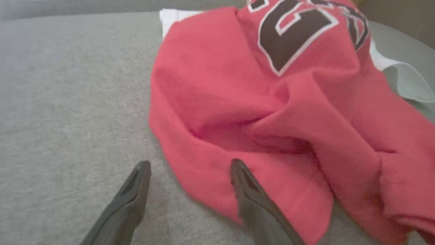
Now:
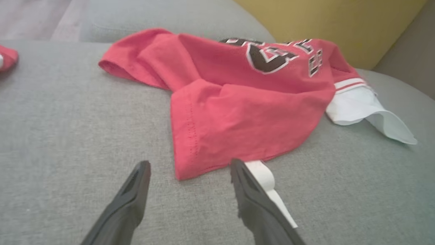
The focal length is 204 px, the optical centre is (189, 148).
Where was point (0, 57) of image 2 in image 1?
out of view
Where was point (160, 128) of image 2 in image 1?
[80, 142]
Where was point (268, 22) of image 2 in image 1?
out of view
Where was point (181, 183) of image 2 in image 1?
hidden
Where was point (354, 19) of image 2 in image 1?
out of view
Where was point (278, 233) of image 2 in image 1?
on the gripper
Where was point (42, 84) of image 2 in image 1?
out of view
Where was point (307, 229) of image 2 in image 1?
out of view
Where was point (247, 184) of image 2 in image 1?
on the gripper
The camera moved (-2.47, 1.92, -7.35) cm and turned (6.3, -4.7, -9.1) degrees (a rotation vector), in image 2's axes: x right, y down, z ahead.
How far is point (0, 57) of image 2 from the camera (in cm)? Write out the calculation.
In image 1: out of view, so can't triangulate
Estimated depth ≈ 19.9 cm
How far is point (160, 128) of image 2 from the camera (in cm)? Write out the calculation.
In image 1: (80, 142)
Lens distortion: small
With the camera's turn undone = (80, 142) rotated by (-6.3, 4.7, 9.1) degrees = (101, 149)
Parallax in x = 101 − 160 = -59 px
Pixels from centre = 101 − 189 = -88 px
Depth = (focal length × move right − pixels from centre × move ahead) ÷ parallax = (204 × (-2.47) − (-88) × (-7.35)) ÷ (-59) = (-503.88 − 646.8) ÷ (-59) = -1150.68 ÷ (-59) = 19.5 cm
